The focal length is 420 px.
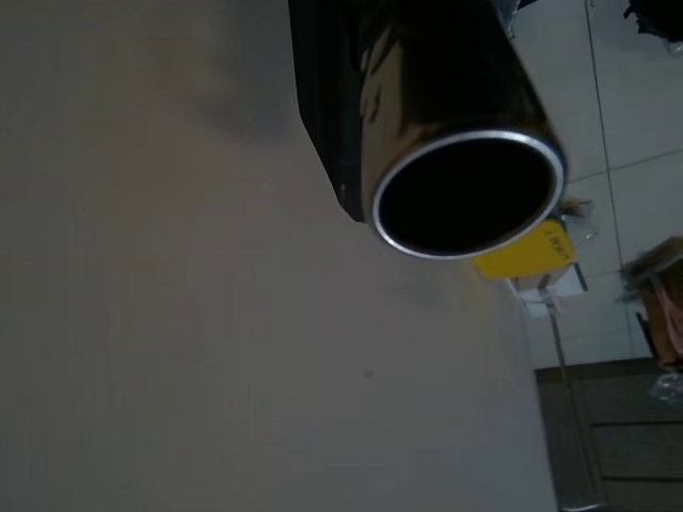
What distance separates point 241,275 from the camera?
0.331 m

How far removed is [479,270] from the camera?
100.7 cm

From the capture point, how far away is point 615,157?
981mm

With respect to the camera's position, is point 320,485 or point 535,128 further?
point 320,485

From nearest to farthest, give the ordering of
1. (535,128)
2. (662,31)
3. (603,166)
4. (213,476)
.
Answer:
(535,128)
(213,476)
(662,31)
(603,166)

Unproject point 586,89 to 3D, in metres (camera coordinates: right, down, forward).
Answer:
(0.497, -0.358, 0.852)

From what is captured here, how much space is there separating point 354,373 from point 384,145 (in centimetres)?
36.6

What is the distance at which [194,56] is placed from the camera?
34.4 centimetres

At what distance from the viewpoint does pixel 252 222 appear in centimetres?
35.6

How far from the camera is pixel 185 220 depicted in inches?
11.71

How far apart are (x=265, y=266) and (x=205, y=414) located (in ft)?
0.425

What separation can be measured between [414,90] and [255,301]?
10.55 inches

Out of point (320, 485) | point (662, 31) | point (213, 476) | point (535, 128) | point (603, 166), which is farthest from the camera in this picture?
point (603, 166)

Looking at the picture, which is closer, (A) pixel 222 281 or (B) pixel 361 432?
(A) pixel 222 281

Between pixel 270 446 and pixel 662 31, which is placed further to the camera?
pixel 662 31

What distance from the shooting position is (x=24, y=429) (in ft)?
0.628

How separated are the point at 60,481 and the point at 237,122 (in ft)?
0.944

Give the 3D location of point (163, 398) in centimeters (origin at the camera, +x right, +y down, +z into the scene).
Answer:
(-10.6, 7.9, 25.1)

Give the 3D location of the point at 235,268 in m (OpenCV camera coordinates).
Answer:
(-0.082, 0.003, 0.327)

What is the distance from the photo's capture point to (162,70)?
312 millimetres

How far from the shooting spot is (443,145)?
0.283 ft

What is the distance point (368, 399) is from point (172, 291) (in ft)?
0.824

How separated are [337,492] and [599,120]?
93.1cm
